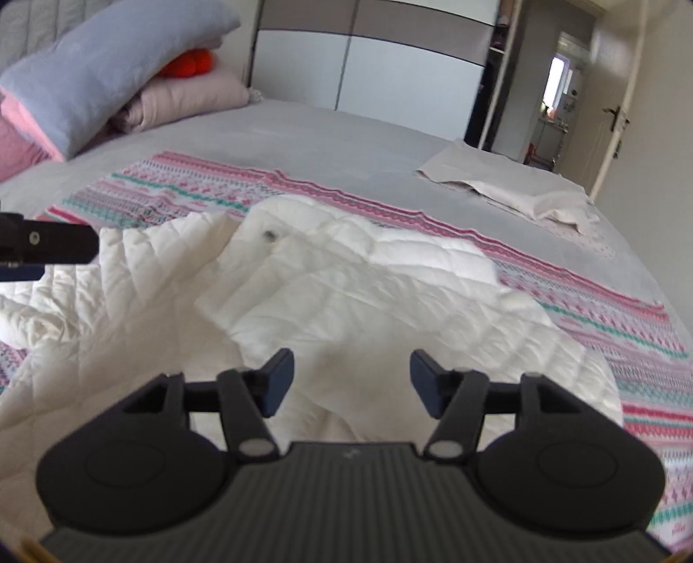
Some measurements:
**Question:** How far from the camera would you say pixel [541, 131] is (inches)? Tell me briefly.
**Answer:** The estimated depth of pixel [541, 131] from the camera is 138.0 in.

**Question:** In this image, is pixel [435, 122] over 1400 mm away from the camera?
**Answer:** Yes.

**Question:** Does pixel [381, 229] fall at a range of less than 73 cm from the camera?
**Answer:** Yes.

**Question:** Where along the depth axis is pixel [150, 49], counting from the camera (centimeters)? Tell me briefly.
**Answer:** In camera coordinates, pixel [150, 49] has a depth of 58.4 cm.

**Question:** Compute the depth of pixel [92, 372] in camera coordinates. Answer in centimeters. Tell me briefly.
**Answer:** The range from the camera to pixel [92, 372] is 17.0 cm.

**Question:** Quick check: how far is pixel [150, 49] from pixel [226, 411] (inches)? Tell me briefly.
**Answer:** As the crow flies, pixel [150, 49] to pixel [226, 411] is 39.0 in.

